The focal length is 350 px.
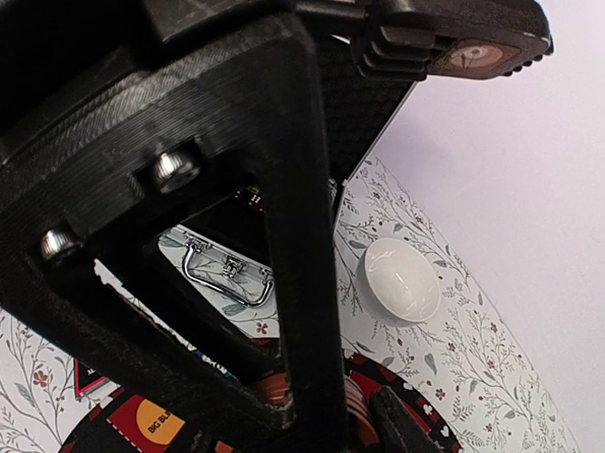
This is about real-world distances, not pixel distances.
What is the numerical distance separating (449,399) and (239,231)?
14.09 inches

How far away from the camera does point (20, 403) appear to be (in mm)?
211

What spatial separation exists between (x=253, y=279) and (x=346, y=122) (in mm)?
243

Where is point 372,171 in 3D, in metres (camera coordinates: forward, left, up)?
(0.645, -0.133, 0.105)

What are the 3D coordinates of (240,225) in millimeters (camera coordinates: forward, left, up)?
(434, 78, 1)

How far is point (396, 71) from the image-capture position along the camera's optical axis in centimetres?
8.5

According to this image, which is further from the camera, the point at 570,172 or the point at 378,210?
the point at 378,210

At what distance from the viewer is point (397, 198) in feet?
2.04

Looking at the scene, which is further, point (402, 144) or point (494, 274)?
point (402, 144)

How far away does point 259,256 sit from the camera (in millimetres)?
380

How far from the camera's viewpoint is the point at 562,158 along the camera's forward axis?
1.351 feet

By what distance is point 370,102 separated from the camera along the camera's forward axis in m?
0.42

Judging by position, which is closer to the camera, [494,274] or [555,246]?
[555,246]

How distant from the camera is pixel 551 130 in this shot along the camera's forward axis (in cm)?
41.6

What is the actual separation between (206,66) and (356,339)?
1.328 feet

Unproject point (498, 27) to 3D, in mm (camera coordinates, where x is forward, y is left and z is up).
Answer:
(62, -45, 45)

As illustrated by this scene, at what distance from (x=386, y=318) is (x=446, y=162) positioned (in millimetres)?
330

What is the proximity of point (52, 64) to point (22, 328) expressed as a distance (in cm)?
34.5

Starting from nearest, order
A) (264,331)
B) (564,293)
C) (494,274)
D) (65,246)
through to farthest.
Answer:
1. (65,246)
2. (264,331)
3. (564,293)
4. (494,274)

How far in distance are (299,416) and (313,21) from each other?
0.279ft

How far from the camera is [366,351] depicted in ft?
1.30

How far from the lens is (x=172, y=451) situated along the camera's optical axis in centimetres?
6.0

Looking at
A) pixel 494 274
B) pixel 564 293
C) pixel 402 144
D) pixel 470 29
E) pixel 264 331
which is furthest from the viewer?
pixel 402 144
